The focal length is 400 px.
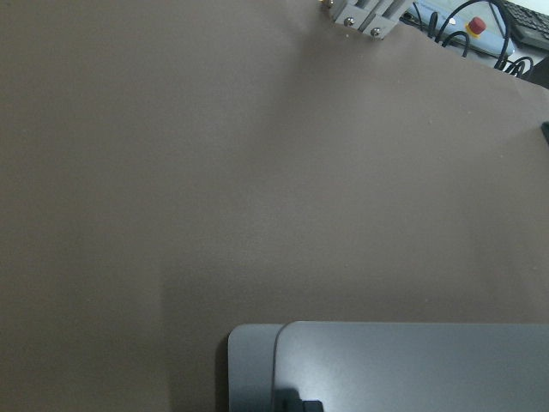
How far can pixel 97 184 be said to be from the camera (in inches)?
8.62

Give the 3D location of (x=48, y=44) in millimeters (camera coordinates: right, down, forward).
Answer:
(-137, -100, 241)

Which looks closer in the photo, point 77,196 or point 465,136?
point 77,196

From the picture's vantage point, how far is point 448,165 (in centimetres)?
37.6

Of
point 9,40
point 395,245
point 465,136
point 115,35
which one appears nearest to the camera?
point 9,40

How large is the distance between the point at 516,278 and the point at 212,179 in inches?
11.12

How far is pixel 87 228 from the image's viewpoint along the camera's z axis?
20.7cm

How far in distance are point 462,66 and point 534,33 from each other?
585 millimetres

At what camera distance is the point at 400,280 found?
28.9 centimetres

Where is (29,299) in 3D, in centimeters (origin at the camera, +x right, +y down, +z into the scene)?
(-11.3, 4.2, 18.3)

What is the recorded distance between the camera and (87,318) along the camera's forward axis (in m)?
0.190

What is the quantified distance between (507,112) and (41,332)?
1.686ft

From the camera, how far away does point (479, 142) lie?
16.49 inches

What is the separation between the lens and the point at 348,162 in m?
0.316

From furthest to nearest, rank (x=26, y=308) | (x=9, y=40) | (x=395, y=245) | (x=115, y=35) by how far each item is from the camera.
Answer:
(x=395, y=245) → (x=115, y=35) → (x=9, y=40) → (x=26, y=308)

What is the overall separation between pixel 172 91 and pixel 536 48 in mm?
950

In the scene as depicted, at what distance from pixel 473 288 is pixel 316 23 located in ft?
0.893

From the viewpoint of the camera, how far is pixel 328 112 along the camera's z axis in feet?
1.083

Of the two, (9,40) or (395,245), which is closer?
(9,40)

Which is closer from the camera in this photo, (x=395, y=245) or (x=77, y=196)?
(x=77, y=196)

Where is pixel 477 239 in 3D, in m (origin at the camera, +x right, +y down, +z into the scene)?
(0.177, 0.027, 0.349)

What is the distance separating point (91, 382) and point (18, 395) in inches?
1.11

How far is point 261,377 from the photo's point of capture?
0.206 metres
